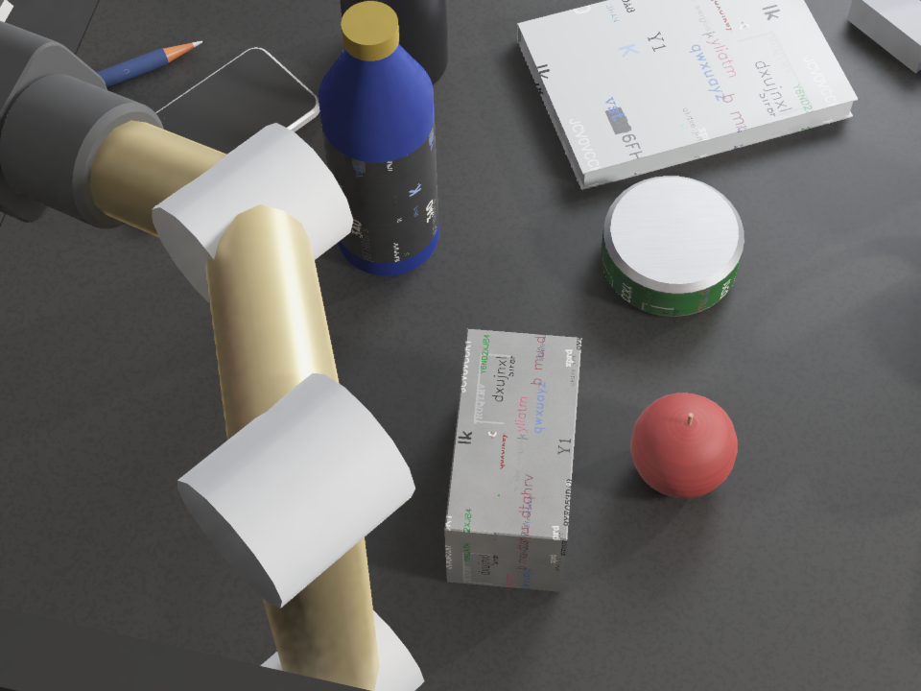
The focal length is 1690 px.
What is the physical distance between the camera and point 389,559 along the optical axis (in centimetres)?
95.3

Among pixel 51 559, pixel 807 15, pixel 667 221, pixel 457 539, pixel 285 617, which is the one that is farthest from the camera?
pixel 807 15

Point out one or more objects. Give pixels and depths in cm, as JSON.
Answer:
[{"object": "bottle", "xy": [381, 144], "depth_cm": 92.8}, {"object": "marker", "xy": [144, 63], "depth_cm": 111.8}]

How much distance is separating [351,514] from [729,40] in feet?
2.123

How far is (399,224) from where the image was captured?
999 millimetres

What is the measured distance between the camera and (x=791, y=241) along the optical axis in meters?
1.056

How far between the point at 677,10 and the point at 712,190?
158 mm

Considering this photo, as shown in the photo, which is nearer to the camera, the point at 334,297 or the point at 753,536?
the point at 753,536

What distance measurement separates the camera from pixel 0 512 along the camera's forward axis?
3.182 feet

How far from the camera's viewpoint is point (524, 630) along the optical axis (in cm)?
93.2

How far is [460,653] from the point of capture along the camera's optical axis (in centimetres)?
92.5

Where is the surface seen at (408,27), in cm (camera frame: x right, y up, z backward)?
(-3.3, 19.9, -105.6)

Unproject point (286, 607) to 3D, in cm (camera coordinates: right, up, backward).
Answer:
(-6.4, -9.7, -62.3)

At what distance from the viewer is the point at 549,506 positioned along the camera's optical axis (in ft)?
2.911

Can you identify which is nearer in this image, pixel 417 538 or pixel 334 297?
pixel 417 538

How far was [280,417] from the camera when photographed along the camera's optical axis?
0.563 metres

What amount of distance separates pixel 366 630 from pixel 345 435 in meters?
0.144

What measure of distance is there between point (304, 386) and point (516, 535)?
328 millimetres
